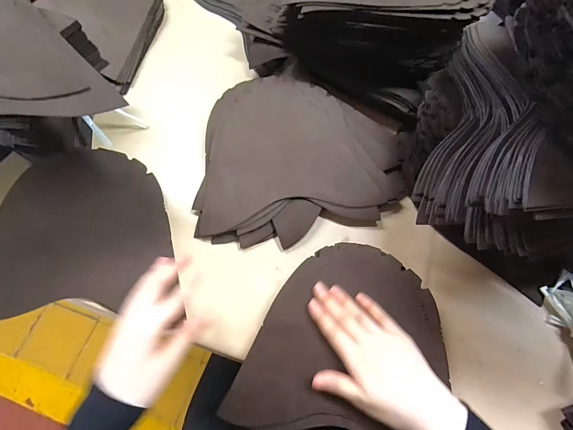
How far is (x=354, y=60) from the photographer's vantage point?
0.483m

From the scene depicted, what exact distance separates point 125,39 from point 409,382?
0.683 m

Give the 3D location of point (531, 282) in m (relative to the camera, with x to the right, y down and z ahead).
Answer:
(0.328, 0.091, 0.415)

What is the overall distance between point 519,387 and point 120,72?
72.5cm

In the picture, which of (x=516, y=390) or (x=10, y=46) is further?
(x=516, y=390)

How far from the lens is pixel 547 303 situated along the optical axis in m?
0.403

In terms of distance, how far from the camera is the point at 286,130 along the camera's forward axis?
468 mm

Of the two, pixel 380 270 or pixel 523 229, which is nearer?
pixel 523 229

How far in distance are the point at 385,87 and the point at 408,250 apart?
9.91 inches

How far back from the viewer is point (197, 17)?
0.597 m

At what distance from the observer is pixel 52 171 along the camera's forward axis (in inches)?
16.02

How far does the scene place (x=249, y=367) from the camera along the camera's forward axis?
0.351m

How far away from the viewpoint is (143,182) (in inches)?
17.06

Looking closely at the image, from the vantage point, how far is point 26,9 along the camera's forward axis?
1.061ft

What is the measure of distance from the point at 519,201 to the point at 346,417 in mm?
271

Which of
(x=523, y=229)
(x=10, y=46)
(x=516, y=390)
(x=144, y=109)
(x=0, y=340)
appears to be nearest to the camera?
(x=523, y=229)

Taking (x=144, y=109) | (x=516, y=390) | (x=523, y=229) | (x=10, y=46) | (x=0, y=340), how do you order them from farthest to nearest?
(x=0, y=340), (x=144, y=109), (x=516, y=390), (x=10, y=46), (x=523, y=229)

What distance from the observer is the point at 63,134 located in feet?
1.412

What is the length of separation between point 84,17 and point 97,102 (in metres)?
0.350

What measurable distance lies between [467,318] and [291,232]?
25.0 cm

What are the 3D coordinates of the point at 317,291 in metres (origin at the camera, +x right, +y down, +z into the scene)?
(0.037, 0.092, 0.371)

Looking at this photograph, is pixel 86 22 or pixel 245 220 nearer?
pixel 245 220

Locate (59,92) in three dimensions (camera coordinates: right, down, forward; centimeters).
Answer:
(-23.8, -12.9, 32.5)
